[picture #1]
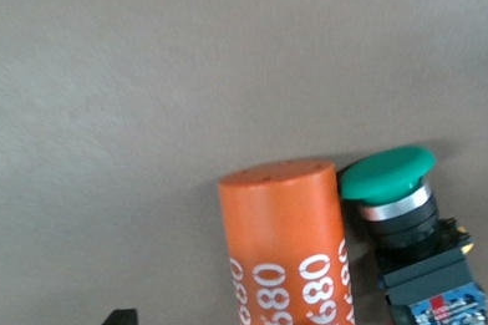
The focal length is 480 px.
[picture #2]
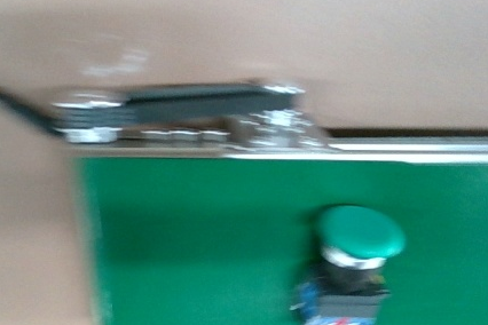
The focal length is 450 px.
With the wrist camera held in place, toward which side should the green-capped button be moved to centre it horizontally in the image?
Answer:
left
